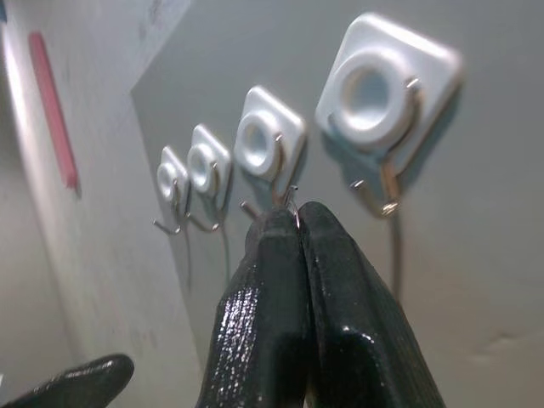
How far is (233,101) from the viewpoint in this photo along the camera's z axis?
178mm

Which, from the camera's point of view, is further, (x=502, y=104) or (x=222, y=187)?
(x=222, y=187)

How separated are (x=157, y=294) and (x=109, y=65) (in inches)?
9.72

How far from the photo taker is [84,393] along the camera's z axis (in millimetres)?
194

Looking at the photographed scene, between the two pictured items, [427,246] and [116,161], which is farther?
[116,161]

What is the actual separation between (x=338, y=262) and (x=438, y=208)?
0.052 m

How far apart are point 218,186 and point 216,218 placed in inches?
0.94

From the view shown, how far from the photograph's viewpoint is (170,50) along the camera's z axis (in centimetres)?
22.7

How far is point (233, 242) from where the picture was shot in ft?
0.696

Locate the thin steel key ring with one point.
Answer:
[291, 201]

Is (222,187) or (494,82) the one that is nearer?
(494,82)

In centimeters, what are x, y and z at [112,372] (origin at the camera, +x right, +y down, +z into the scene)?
(-9.0, 9.9, 19.8)

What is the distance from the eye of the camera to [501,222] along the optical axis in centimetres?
9.1

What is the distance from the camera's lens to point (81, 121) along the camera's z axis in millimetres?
511

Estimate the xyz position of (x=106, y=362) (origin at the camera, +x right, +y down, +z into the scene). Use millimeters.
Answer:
(-95, 95, 202)

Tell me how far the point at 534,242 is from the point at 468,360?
0.044m

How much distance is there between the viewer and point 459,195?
97 millimetres

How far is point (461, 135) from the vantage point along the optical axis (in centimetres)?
9.3
